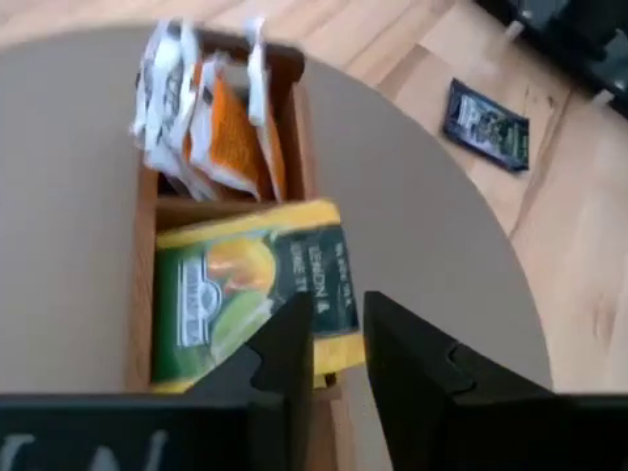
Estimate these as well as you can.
Query: Need depth of the yellow-and-green tea packet near (247, 295) from the camera.
Options: 0.06 m | 0.10 m | 0.25 m | 0.15 m
Result: 0.15 m
Query: is the camera less than 0.8 m away from the surface at (626, 68)
Options: No | Yes
Result: Yes
Query: depth from camera for the surface at (568, 284)
Options: 0.29 m | 0.21 m
Result: 0.29 m
Query: Between the surface at (168, 224) and the surface at (442, 153), which is nearer the lens?
Options: the surface at (168, 224) | the surface at (442, 153)
Result: the surface at (168, 224)
Query: Not the pixel distance, the real one: how far is the surface at (7, 285) from the yellow-and-green tea packet near (247, 295)?
Options: 0.28 m | 0.17 m | 0.45 m | 0.11 m
Result: 0.11 m
Query: Checking: how far is the surface at (7, 285) from my camera right now?
Options: 0.37 m | 0.18 m
Result: 0.18 m
Query: Find the depth of the surface at (246, 306).
Options: 0.25 m | 0.42 m | 0.15 m | 0.09 m
Result: 0.15 m
